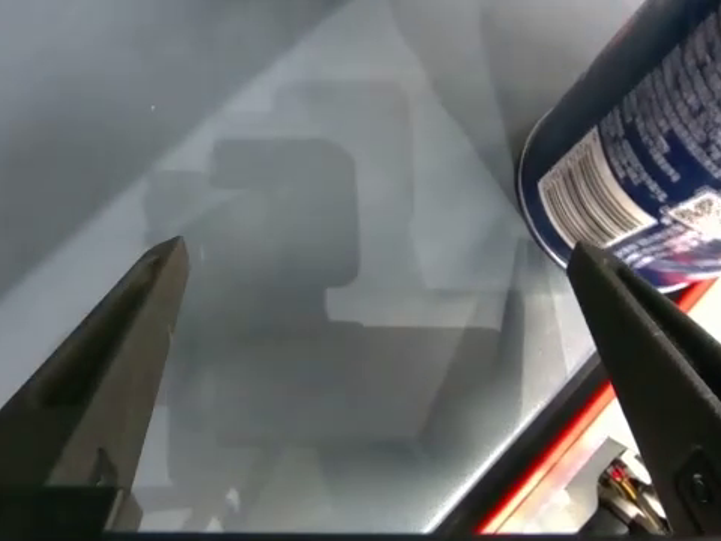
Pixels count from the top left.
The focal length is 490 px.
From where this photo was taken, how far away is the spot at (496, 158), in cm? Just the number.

16.2

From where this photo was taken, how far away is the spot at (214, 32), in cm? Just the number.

17.5

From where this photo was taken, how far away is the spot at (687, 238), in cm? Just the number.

11.0

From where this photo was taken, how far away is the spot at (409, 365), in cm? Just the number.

14.6

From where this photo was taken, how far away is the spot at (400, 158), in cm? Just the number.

16.2

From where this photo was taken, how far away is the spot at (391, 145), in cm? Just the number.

16.4

